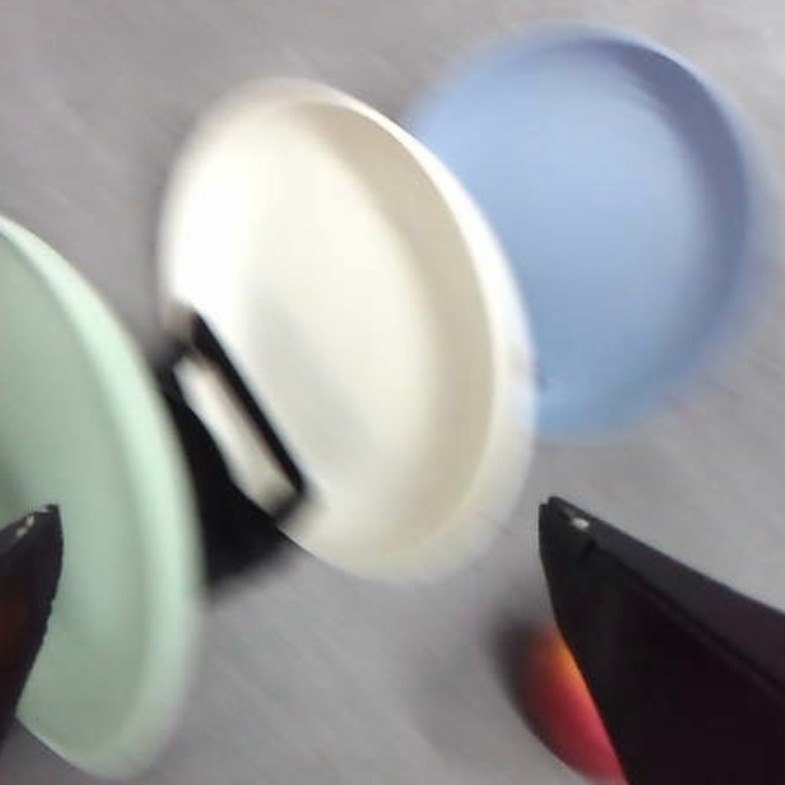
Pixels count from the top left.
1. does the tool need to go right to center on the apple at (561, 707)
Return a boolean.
True
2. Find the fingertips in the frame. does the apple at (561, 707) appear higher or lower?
Lower
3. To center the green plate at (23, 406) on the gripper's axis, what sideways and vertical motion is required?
Left 10 cm, down 4 cm
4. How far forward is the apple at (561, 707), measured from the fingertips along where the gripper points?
17 cm
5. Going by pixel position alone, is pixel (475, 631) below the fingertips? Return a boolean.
True
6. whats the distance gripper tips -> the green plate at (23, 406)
18 cm
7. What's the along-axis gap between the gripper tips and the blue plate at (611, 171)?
29 cm
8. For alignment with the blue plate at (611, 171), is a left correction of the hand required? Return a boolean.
False
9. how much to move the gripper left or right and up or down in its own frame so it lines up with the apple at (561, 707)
Right 12 cm, down 20 cm
